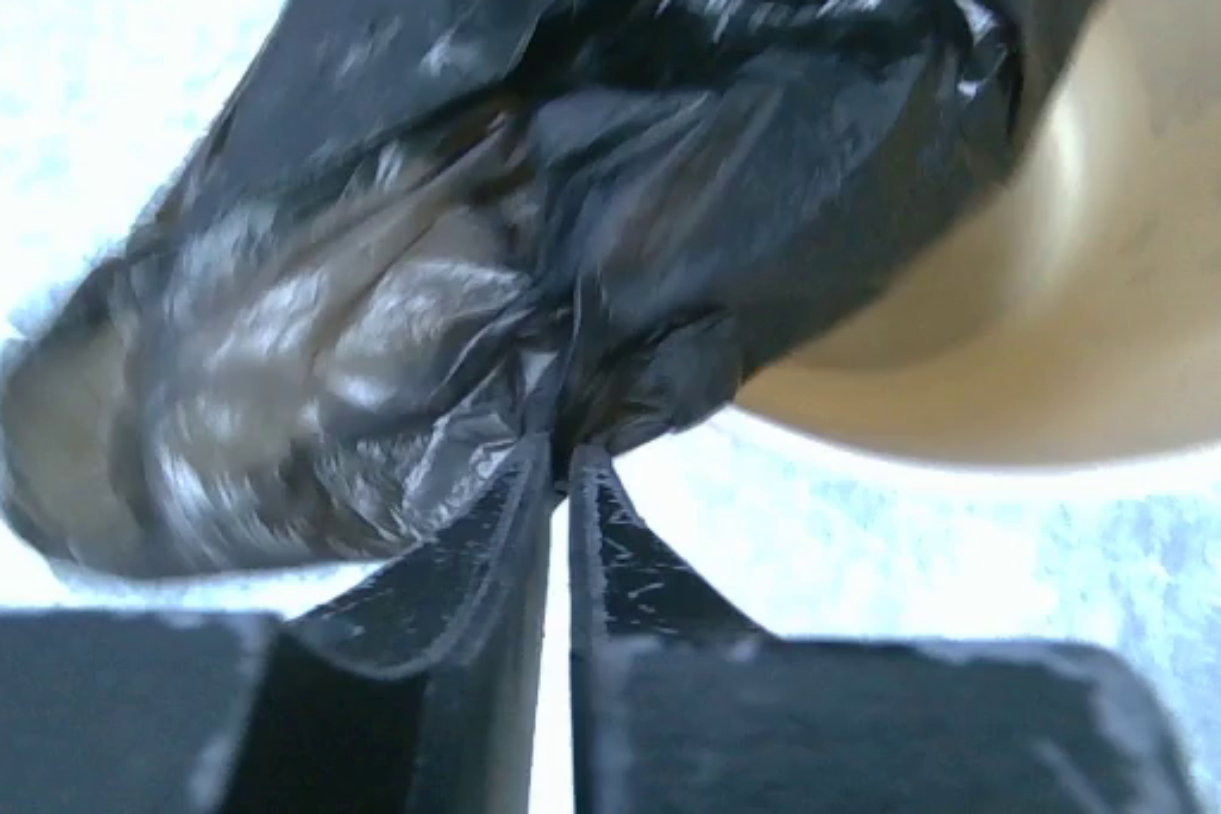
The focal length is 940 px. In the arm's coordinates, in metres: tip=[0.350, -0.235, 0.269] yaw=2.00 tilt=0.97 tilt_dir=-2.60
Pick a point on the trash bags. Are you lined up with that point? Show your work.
Trash bags: pixel (627, 86)
Spot straight below the gripper: (687, 442)
Gap right in the image ≈ 0.013 m (measured parallel to the ground, though from here the point appears left of the landing spot)
Gap up in the image ≈ 0.055 m
Image right, in the arm's axes = (cos(yaw), sin(yaw)) = (cos(2.00), sin(2.00)) = (-0.416, 0.909)
Image up, in the arm's axes = (-sin(yaw), cos(yaw)) = (-0.909, -0.416)
Move = gap right * image right + gap up * image up = 0.013 * (-0.416, 0.909) + 0.055 * (-0.909, -0.416) = (-0.055, -0.011) m
Target = tip + move = (0.350, -0.235) + (-0.055, -0.011) = (0.295, -0.246) m
Distance to move = sqrt((-0.055)^2 + (-0.011)^2) = 0.056 m
Lined up (within 0.02 m)? 0.056 >= 0.02, so no
